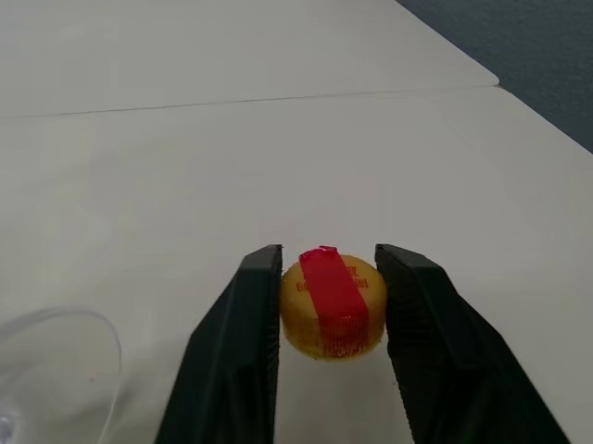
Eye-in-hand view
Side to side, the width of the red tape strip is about 1 centimetre.
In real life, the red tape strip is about 3 centimetres long.
